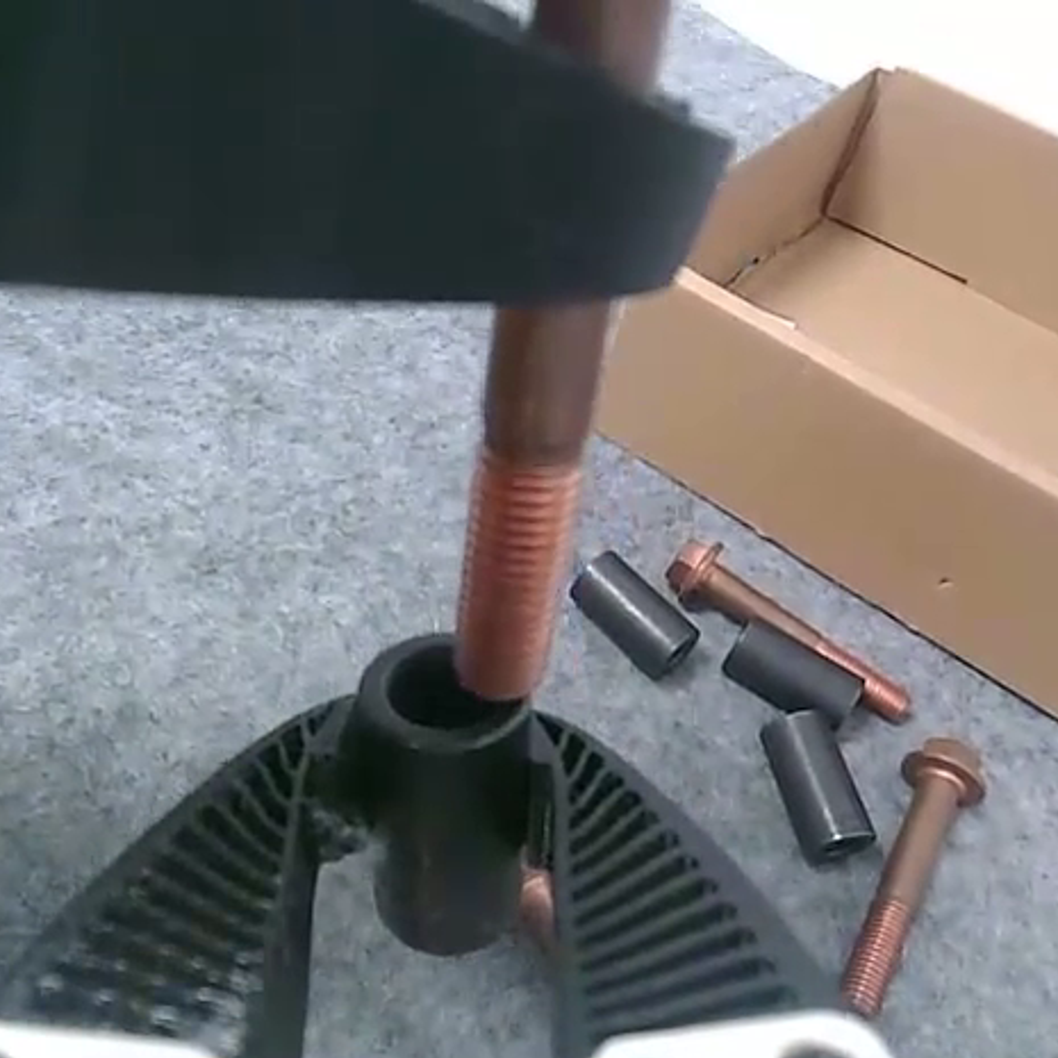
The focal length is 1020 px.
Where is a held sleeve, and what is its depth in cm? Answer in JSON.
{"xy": [440, 797], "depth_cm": 11.2}
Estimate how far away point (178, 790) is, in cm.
24.2
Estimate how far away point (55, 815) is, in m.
0.234
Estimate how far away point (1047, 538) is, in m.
0.257
